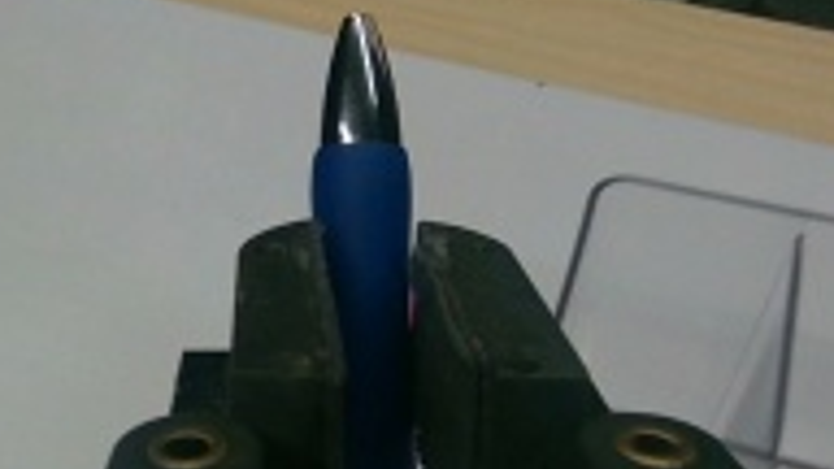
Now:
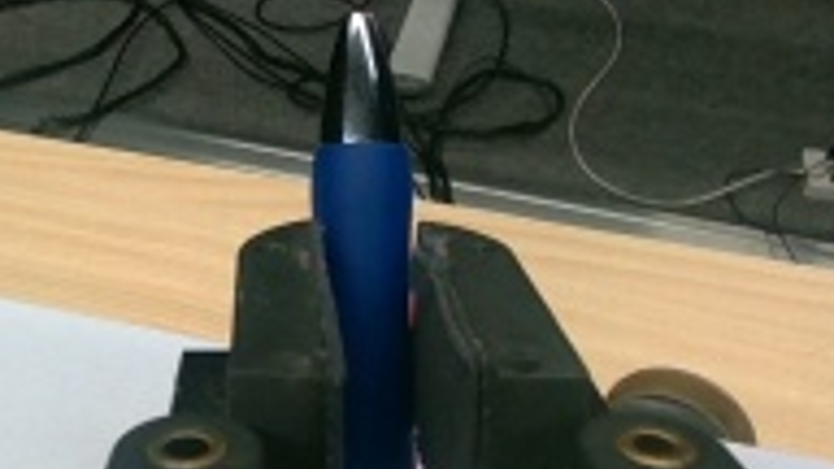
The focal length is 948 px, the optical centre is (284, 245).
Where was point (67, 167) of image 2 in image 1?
out of view
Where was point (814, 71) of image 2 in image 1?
out of view
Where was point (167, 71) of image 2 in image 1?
out of view
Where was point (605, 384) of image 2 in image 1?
out of view
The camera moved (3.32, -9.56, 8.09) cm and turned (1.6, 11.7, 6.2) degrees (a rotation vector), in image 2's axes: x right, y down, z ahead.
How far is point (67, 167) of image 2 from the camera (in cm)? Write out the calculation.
In image 1: out of view, so can't triangulate
Depth by eye ≈ 40.8 cm
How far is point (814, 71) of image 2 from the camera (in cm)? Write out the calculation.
In image 1: out of view, so can't triangulate
Depth by eye ≈ 140.6 cm
